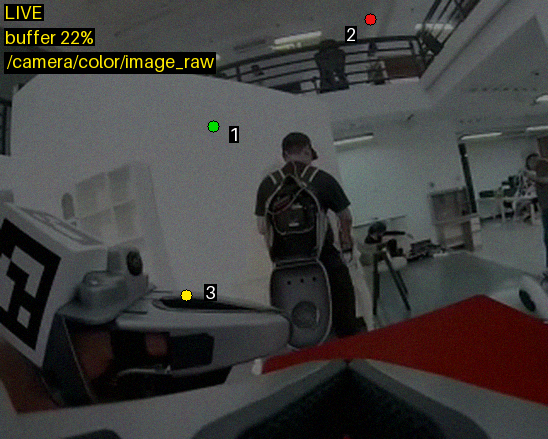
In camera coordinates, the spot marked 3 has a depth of 0.21m.
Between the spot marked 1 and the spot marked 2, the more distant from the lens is the spot marked 2.
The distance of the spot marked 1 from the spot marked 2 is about 5.58m.
